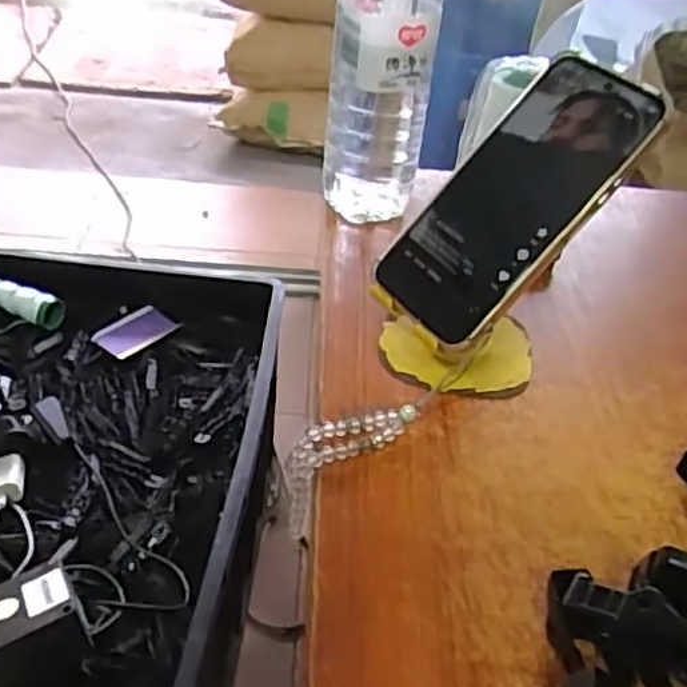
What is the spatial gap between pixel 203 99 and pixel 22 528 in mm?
1880

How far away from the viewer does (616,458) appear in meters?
0.410

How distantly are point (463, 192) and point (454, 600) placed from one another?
22.3cm

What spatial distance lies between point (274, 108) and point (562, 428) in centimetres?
175.3

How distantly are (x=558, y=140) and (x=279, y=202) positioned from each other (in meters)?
1.524

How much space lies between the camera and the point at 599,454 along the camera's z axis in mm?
410

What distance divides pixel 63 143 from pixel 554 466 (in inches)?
76.52

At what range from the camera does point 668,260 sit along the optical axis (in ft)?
1.975

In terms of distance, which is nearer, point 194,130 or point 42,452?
point 42,452

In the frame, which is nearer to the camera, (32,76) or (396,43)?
(396,43)

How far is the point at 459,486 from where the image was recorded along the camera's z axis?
385 millimetres

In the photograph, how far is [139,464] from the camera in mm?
825

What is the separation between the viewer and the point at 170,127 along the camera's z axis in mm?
2203

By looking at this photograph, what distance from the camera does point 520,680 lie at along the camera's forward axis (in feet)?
1.012

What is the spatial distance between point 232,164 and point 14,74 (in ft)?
3.103

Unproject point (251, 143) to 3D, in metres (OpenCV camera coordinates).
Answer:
(-0.245, -0.533, 2.069)

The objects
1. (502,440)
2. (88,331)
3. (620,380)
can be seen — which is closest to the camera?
(502,440)

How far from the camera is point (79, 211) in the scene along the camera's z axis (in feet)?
5.685

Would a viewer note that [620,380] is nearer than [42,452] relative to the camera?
Yes

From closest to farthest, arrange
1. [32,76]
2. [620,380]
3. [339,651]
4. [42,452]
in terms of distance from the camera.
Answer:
[339,651], [620,380], [42,452], [32,76]

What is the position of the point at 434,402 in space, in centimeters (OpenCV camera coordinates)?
(5.1, 3.3, 43.2)

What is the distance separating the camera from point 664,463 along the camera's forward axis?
1.348ft

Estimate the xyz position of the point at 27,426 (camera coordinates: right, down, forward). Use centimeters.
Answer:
(-33.5, 8.8, 82.0)
